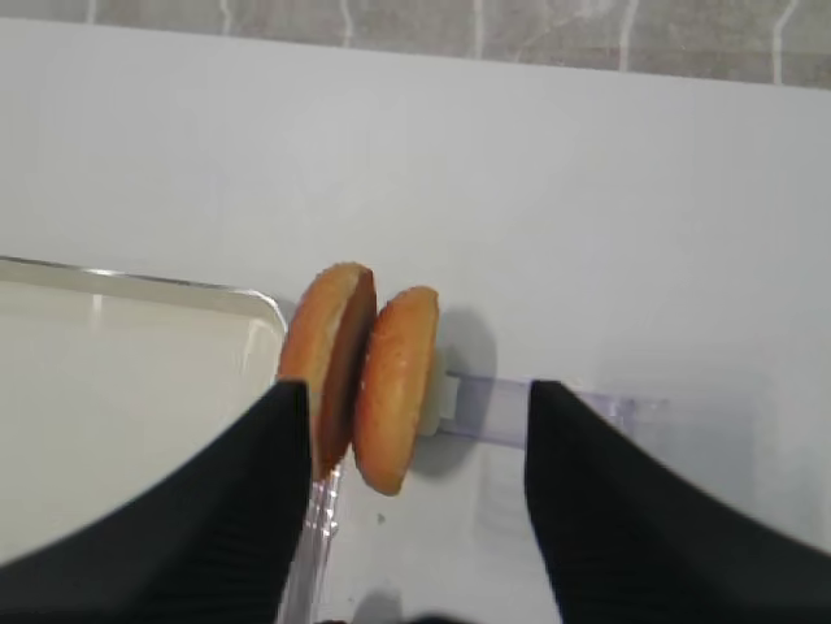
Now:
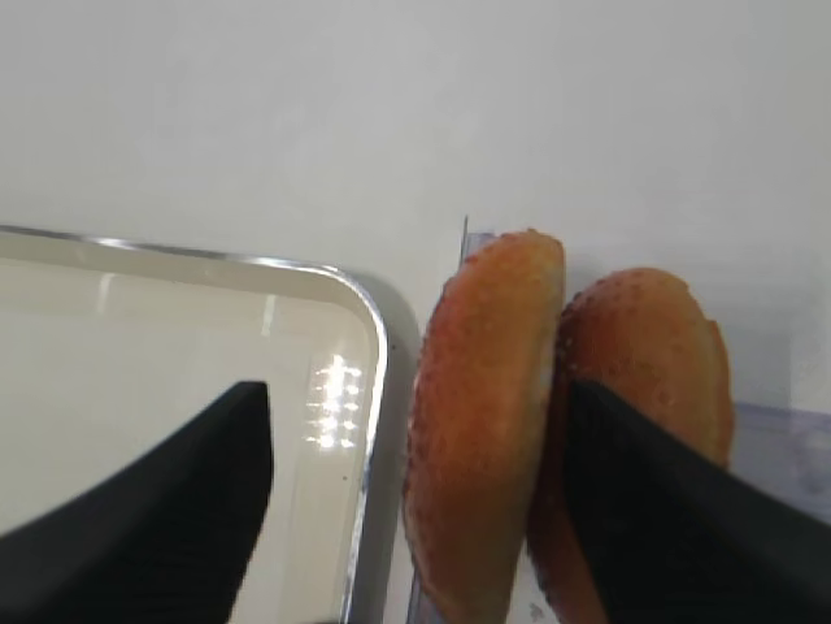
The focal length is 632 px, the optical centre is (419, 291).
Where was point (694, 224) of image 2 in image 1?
[487, 270]
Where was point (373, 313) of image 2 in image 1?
[282, 320]
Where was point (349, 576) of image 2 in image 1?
hidden
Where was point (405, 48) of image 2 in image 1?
[318, 158]
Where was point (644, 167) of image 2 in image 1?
[459, 235]
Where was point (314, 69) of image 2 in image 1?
[259, 169]
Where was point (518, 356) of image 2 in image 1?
[323, 317]
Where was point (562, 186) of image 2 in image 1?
[410, 246]
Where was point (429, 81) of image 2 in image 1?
[331, 178]
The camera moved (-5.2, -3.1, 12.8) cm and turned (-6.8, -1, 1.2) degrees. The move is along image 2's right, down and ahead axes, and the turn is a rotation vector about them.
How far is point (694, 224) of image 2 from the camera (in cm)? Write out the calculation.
Match in image 1: (487, 270)
Lens distortion: small
Corrected for the turn = (487, 270) rotated by (6.8, 1, -1.2) degrees = (498, 193)
Shift in x = 498 − 694 = -196 px
Pixels from centre = 498 − 419 = 79 px
Depth = (focal length × move right − pixels from centre × move ahead) ÷ shift = (632 × (-5.2) − 79 × 12.8) ÷ (-196) = (-3286.4 − 1011.2) ÷ (-196) = -4297.6 ÷ (-196) = 21.9 cm
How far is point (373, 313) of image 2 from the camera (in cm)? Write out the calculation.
Match in image 1: (282, 320)
Lens distortion: small
Corrected for the turn = (282, 320) rotated by (6.8, 1, -1.2) degrees = (293, 248)
Shift in x = 293 − 373 = -80 px
Pixels from centre = 293 − 419 = -126 px
Depth = (focal length × move right − pixels from centre × move ahead) ÷ shift = (632 × (-5.2) − (-126) × 12.8) ÷ (-80) = (-3286.4 − (-1612.8)) ÷ (-80) = -1673.6 ÷ (-80) = 20.9 cm
